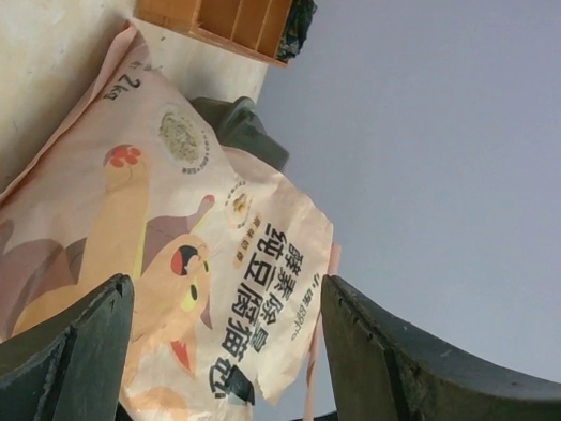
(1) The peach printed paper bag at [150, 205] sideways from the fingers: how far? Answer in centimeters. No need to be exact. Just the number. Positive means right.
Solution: -5
